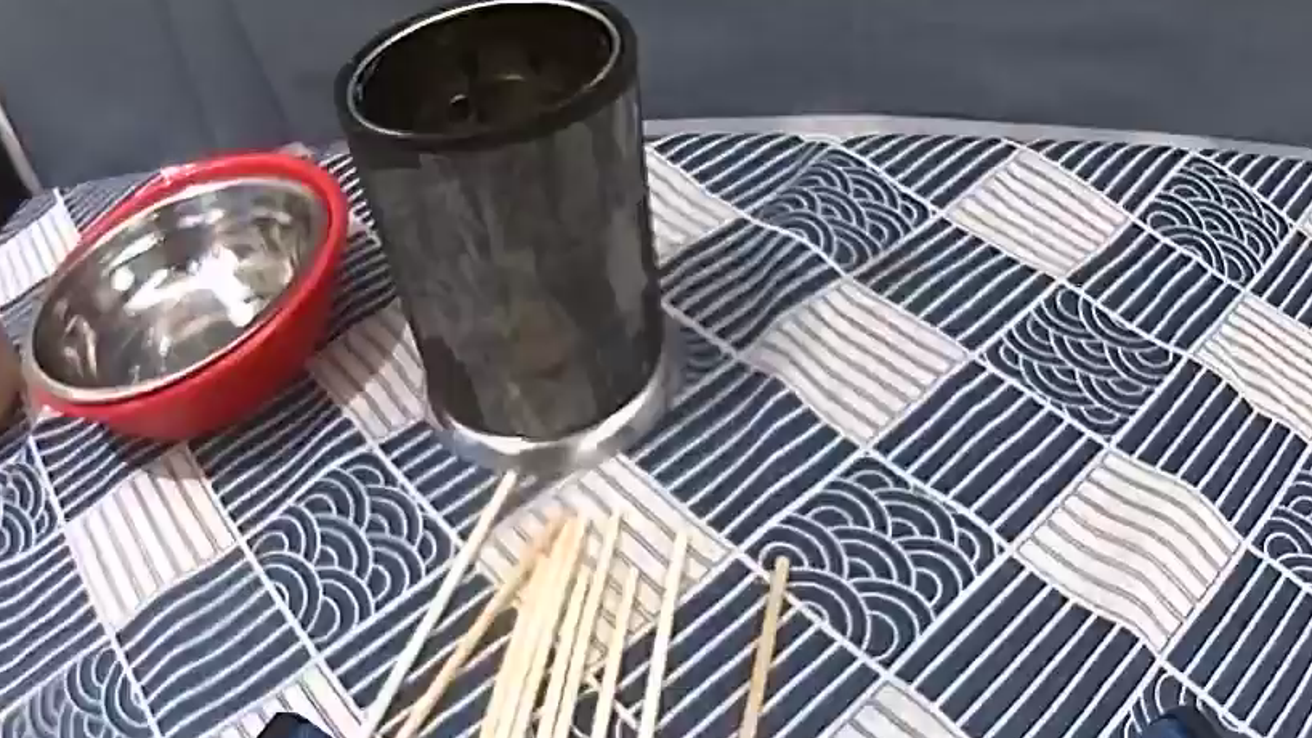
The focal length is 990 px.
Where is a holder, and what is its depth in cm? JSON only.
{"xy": [507, 227], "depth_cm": 31.4}
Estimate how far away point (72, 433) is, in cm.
43.5
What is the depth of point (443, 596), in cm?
36.8
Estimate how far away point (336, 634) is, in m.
0.363
